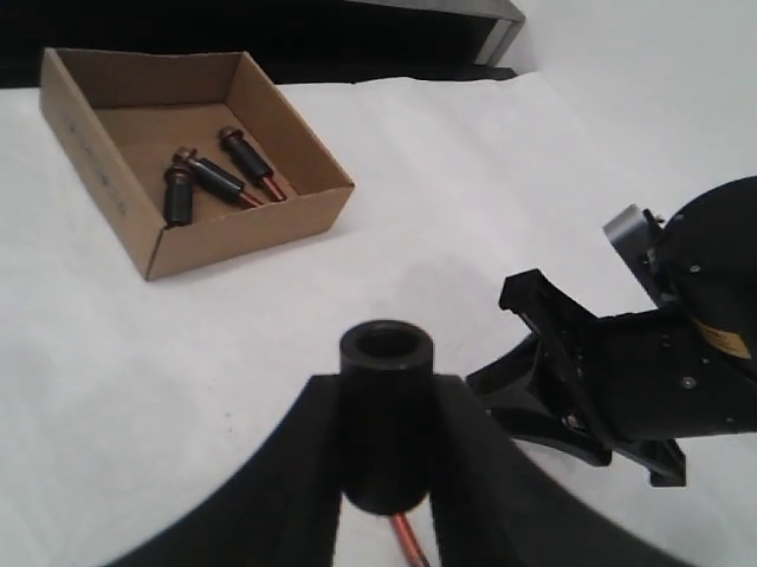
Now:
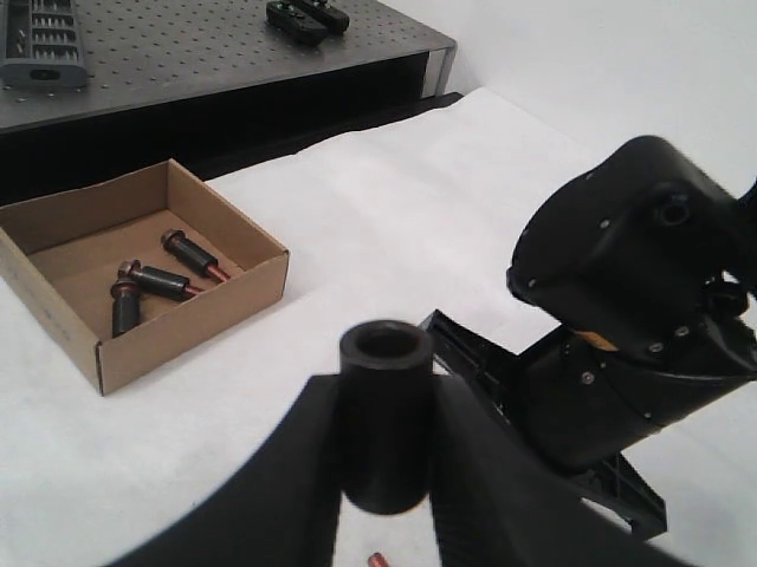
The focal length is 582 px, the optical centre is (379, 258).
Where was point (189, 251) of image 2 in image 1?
[247, 155]
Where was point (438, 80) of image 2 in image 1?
[494, 51]
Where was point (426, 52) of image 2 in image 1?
[495, 19]
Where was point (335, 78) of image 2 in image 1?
[407, 17]
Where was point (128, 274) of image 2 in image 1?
[184, 161]
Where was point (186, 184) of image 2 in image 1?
[255, 84]
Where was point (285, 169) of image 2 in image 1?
[343, 97]
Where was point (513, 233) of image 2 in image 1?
[549, 225]
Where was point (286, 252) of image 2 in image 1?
[352, 185]
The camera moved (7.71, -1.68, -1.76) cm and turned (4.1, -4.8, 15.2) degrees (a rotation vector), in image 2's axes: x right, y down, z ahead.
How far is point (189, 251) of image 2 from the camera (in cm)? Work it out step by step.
Match in image 1: (247, 155)
Lens distortion: small
With the camera's turn undone = (247, 155) rotated by (-4.1, 4.8, -15.2) degrees = (281, 229)
Disparity in x = 281 - 189 = 92 px
Pixels from centre = 281 - 379 = -98 px
Depth = (focal length * move right - pixels from centre * move ahead) / disparity = (582 * 7.71 - (-98) * (-1.76)) / 92 = (4487.22 - 172.48) / 92 = 4314.74 / 92 = 46.9 cm
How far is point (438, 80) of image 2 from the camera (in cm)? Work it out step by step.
Match in image 1: (494, 51)
Lens distortion: small
With the camera's turn undone = (494, 51) rotated by (-4.1, 4.8, -15.2) degrees = (489, 65)
Disparity in x = 489 - 438 = 51 px
Pixels from centre = 489 - 379 = 110 px
Depth = (focal length * move right - pixels from centre * move ahead) / disparity = (582 * 7.71 - 110 * (-1.76)) / 51 = (4487.22 - (-193.6)) / 51 = 4680.82 / 51 = 91.8 cm
